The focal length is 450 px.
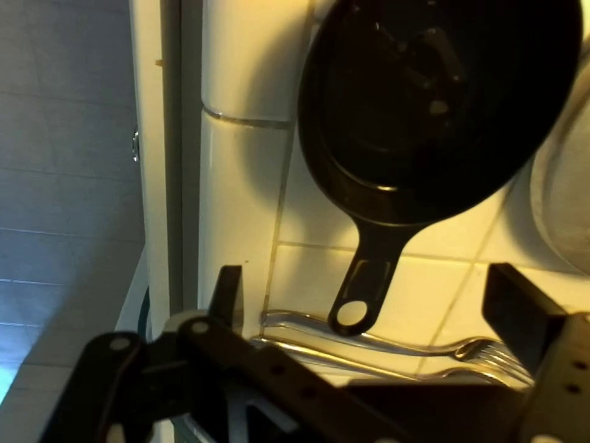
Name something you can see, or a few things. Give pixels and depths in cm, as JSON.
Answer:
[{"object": "bench", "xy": [236, 216], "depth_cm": 22.6}, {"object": "pan", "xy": [426, 135], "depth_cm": 17.3}, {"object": "handle", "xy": [374, 274], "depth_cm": 19.9}, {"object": "cutlery", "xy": [472, 351], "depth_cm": 29.3}]

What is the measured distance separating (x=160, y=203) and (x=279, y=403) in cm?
22.4

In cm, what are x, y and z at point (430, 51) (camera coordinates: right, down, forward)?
(4.7, -5.9, 15.8)

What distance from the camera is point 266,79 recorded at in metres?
0.185

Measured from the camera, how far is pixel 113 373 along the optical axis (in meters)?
0.094

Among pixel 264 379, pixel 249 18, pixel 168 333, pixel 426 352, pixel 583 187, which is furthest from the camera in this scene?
pixel 426 352

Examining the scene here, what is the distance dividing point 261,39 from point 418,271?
0.494 feet

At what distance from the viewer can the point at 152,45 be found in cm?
22.7

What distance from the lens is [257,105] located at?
0.191 metres

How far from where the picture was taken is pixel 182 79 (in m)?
0.241

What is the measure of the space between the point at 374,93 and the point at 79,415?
0.445 feet

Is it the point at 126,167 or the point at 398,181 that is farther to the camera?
the point at 126,167

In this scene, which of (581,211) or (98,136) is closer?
(581,211)

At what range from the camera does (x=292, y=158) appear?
0.208m

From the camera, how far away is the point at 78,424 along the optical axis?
0.081m

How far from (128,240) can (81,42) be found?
0.608 meters

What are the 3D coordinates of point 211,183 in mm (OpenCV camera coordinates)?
(-40, -18, 216)

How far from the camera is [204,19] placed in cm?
17.6
